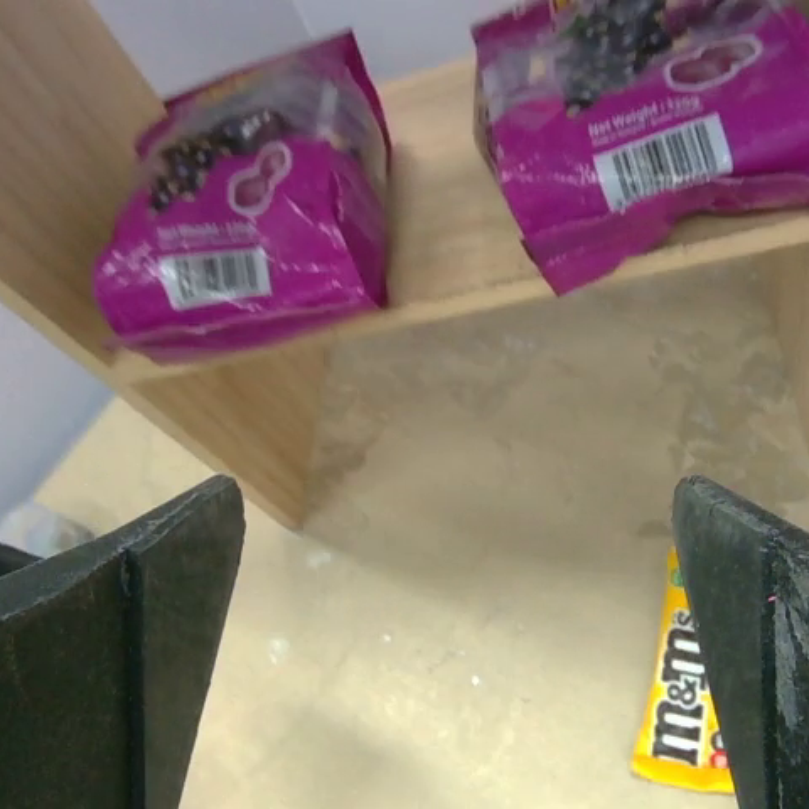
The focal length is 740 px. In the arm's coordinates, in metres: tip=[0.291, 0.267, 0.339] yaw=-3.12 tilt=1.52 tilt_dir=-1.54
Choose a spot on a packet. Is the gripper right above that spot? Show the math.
Packet: at (681, 759)
Going straight down, the gripper lands at: (652, 770)
Offset right in the image ≈ 0.016 m
Offset up in the image ≈ 0.004 m
Image right, in the arm's axes = (cos(yaw), sin(yaw)) = (cos(-3.12), sin(-3.12)) = (-1.000, -0.022)
Image up, in the arm's axes = (-sin(yaw), cos(yaw)) = (0.022, -1.000)
Move = offset right × image right + offset up × image up = 0.016 × (-1.000, -0.022) + 0.004 × (0.022, -1.000) = (-0.016, -0.004) m
Target = tip + move = (0.291, 0.267) + (-0.016, -0.004) = (0.275, 0.263) m
Distance to move = √((-0.016)² + (-0.004)²) = 0.016 m
Lined up (within 0.02 m)? 0.016 < 0.02, so yes
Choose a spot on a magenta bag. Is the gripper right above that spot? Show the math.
Magenta bag: at (245, 253)
Going straight down, the gripper lands at: (652, 770)
Offset right in the image ≈ -0.123 m
Offset up in the image ≈ 0.179 m
Image right, in the arm's axes = (cos(yaw), sin(yaw)) = (cos(-3.12), sin(-3.12)) = (-1.000, -0.022)
Image up, in the arm's axes = (-sin(yaw), cos(yaw)) = (0.022, -1.000)
Move = offset right × image right + offset up × image up = -0.123 × (-1.000, -0.022) + 0.179 × (0.022, -1.000) = (0.127, -0.176) m
Target = tip + move = (0.291, 0.267) + (0.127, -0.176) = (0.418, 0.091) m
Distance to move = √(0.127² + (-0.176)²) = 0.217 m
Lined up (within 0.02 m)? 0.217 ≥ 0.02, so no
